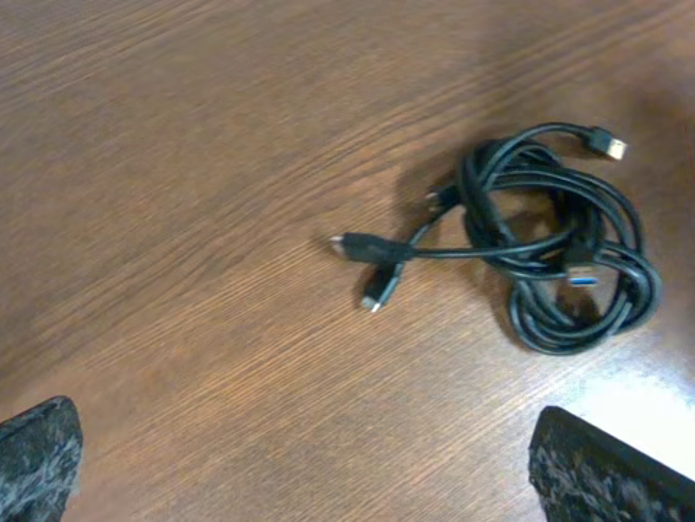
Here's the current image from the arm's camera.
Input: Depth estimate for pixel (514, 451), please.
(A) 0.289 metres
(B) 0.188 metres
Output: (A) 0.289 metres
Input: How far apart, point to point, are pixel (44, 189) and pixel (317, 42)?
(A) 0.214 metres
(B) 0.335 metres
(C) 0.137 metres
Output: (A) 0.214 metres
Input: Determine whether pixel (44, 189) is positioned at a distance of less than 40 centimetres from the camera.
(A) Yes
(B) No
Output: (A) Yes
